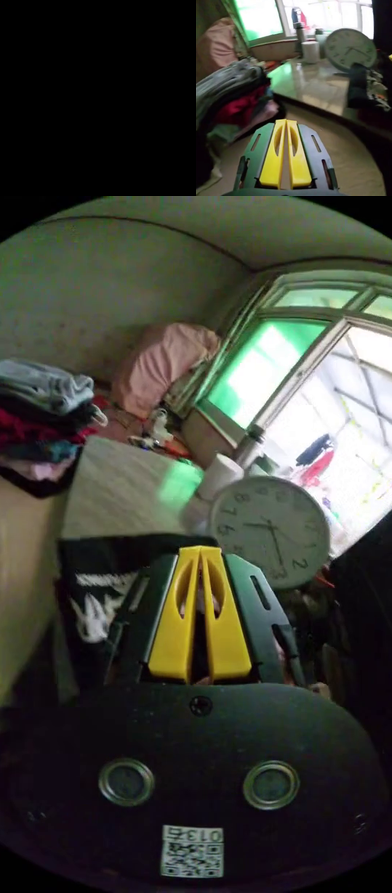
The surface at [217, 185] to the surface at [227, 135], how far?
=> 29.1 cm
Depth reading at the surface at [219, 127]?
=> 39.1 cm
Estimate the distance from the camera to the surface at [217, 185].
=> 29.1 cm
